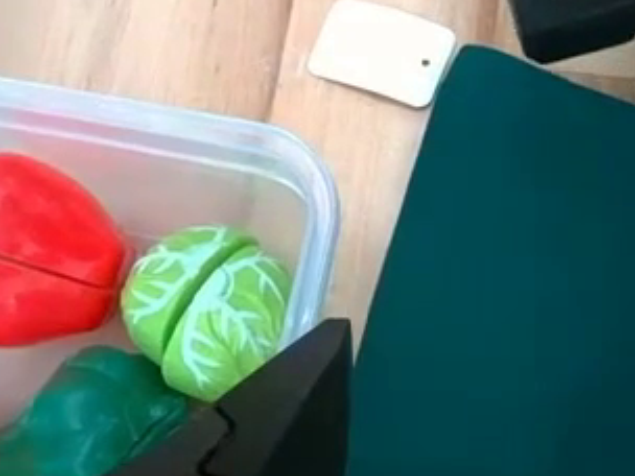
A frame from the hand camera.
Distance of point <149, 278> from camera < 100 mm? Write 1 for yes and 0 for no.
0
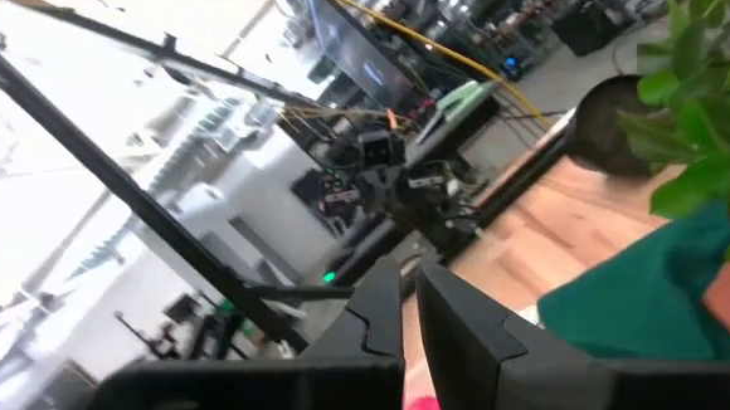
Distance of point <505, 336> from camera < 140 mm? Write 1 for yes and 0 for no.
1
